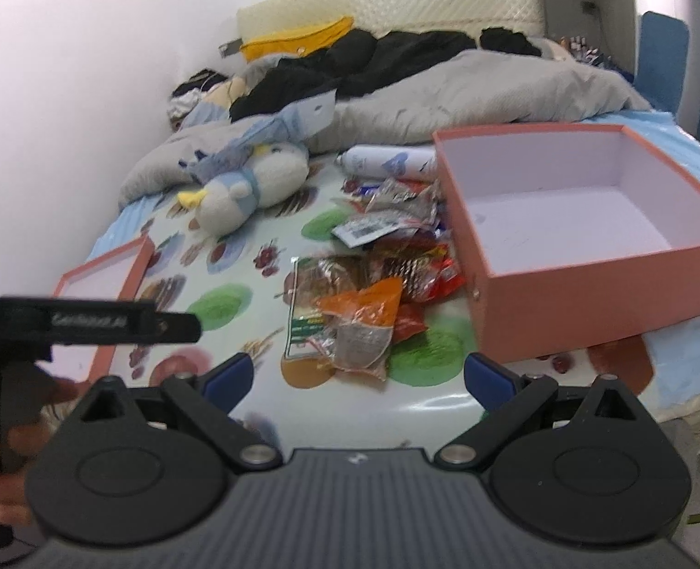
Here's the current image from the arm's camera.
**For the white spray can seen at (386, 163) and pixel (538, 325), which is farther from the camera?**
The white spray can seen at (386, 163)

**delta depth pixel (157, 111) vs the plush penguin seen at (243, 188), in mm? No need to be exact.**
1022 millimetres

**Can you tell how far the orange box seen at (564, 220) is from the camera, in mm? No need to be exact.**
422 millimetres

**What is the depth value of pixel (326, 317), in mm? No need to be exact.**
355 millimetres

**how far away is pixel (76, 178) from the camera in this shot
Measure in mm. No need to be exact.**
1043 millimetres

**How much depth separates pixel (277, 403) from pixel (305, 83), in mm? No need to be exact.**
459 millimetres

**Report the depth value at pixel (170, 143). Measure in mm. No need to be exact.**
886 millimetres

